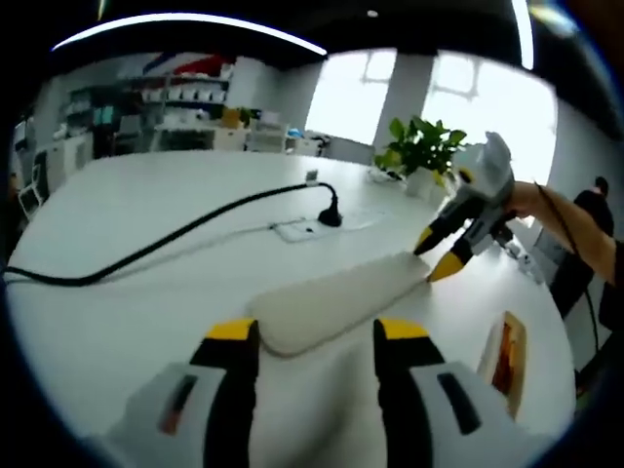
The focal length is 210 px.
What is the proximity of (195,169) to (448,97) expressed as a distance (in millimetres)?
2770

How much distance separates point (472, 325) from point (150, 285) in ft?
1.04

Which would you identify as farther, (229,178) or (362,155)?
(362,155)

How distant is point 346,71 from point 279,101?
2147 mm

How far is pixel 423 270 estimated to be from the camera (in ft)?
0.79

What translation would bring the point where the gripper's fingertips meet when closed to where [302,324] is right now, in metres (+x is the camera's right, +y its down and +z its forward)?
(-0.008, 0.016, 0.012)

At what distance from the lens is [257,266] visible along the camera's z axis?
7.07 inches

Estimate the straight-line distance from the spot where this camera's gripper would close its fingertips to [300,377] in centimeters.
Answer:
4.6

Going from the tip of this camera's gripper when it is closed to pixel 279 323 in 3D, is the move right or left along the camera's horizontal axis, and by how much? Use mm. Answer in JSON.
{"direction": "left", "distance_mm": 25}

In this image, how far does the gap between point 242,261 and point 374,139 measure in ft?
9.75

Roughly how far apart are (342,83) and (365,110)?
2.763 feet

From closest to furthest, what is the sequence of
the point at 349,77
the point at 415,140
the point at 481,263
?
the point at 481,263, the point at 415,140, the point at 349,77

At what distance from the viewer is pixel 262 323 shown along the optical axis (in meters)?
0.13

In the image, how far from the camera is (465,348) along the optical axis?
0.437 ft

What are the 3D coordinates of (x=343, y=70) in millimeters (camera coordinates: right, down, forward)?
(467, -2919, 2845)

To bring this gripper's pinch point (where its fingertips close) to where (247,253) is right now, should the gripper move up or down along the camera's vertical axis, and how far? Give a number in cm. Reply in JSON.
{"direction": "up", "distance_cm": 2.8}

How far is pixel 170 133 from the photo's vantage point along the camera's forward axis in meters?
2.04

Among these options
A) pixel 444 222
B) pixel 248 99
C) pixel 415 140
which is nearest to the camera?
pixel 444 222

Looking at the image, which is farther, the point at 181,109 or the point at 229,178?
the point at 181,109

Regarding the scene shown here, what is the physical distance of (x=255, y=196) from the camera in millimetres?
202

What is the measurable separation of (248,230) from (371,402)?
209mm

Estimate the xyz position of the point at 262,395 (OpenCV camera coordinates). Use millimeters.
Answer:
(-30, 90, 82)

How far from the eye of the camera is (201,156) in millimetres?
515

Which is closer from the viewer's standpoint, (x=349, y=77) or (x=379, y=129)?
(x=379, y=129)

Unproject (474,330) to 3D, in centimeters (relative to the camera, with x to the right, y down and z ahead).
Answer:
(17.3, 10.9, 15.6)

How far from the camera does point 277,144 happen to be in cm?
236.0

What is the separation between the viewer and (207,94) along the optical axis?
3098 mm
